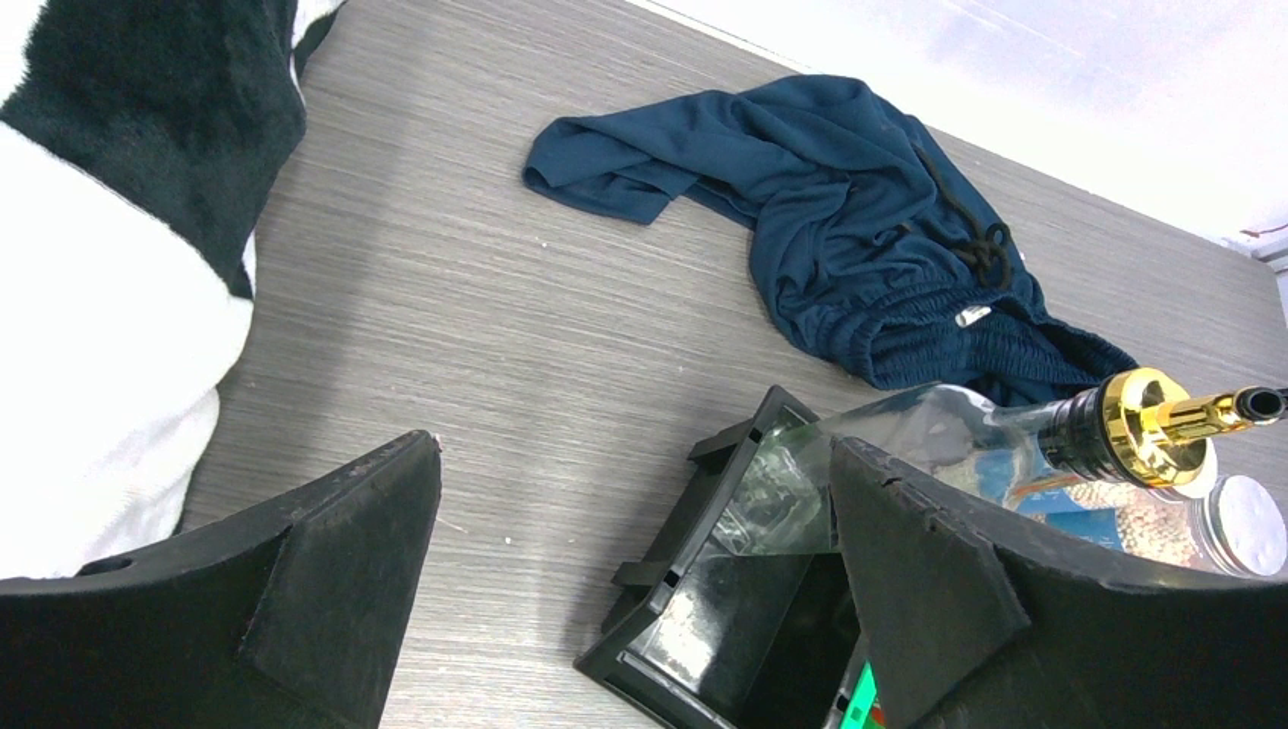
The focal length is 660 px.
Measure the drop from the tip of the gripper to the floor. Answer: The drop is 245 millimeters.
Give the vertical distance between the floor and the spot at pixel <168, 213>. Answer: It's 154 millimeters up.
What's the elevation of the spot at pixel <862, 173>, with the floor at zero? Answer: Its height is 51 millimeters.
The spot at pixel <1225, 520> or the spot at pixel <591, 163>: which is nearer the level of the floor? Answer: The spot at pixel <591, 163> is lower.
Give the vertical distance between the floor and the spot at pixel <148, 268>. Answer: Its height is 152 millimeters.
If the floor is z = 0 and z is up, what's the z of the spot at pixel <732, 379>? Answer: Its height is 0 millimeters.
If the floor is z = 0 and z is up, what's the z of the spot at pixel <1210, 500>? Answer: Its height is 144 millimeters.
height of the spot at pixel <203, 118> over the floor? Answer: Its height is 156 millimeters.
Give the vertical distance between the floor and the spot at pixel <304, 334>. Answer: It's 0 millimeters up.
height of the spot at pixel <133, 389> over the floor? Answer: It's 139 millimeters up.
